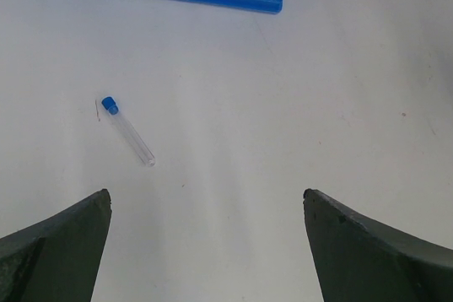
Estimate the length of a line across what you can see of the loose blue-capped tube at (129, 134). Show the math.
Physical size ≈ 8.8 cm
Opposite edges: (104, 98), (151, 165)
Size in the image = √((151 − 104)² + (165 − 98)²) = 82 px
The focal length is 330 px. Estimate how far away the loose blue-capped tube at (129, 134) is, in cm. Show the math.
Distance from the camera = focal length × physical size ÷ size in the image = 330 × 8.8 ÷ 82 = 35.4 cm
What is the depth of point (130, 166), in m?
0.339
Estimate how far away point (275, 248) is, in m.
0.325
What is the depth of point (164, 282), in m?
0.314
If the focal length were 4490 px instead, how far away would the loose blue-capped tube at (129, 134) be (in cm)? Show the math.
Distance from the camera = focal length × physical size ÷ size in the image = 4490 × 8.8 ÷ 82 = 481.9 cm
